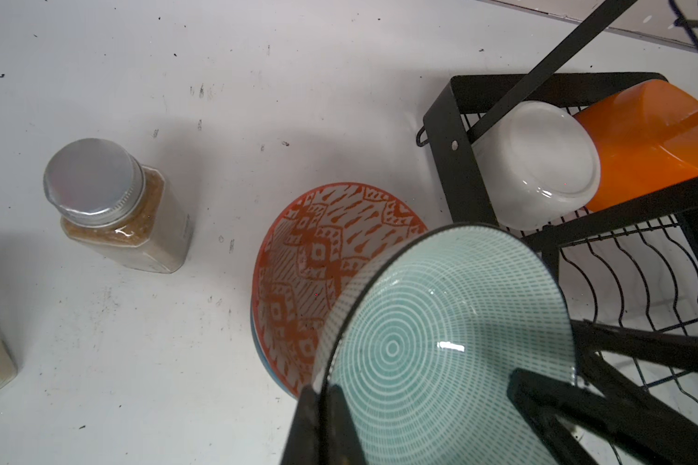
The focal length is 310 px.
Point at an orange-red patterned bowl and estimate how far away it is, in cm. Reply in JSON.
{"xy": [338, 226], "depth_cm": 21.0}
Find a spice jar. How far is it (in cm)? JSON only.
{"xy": [112, 197], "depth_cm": 15.7}
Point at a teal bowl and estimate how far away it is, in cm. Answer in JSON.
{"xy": [449, 313], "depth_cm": 15.1}
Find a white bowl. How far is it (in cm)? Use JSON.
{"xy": [536, 152], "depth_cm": 26.7}
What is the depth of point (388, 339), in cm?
14.9
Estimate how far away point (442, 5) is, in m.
0.42
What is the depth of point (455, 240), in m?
0.12
